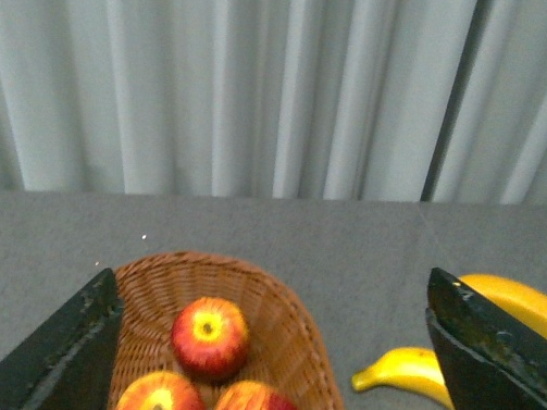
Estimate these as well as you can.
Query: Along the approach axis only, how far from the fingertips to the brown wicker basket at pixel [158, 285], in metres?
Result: 0.265
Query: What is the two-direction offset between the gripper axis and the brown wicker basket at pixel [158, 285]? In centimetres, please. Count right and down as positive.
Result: [-7.9, 25.2]
